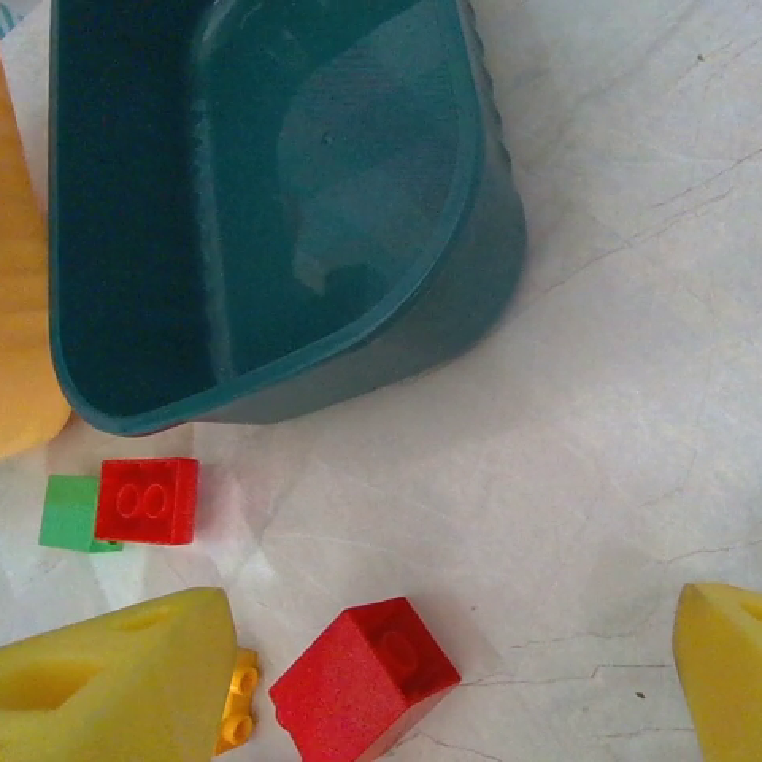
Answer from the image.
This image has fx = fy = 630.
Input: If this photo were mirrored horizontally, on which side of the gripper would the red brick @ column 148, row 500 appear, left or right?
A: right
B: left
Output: A
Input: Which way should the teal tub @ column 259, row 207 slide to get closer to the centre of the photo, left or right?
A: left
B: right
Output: B
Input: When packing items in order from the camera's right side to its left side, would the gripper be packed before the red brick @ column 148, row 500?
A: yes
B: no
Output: A
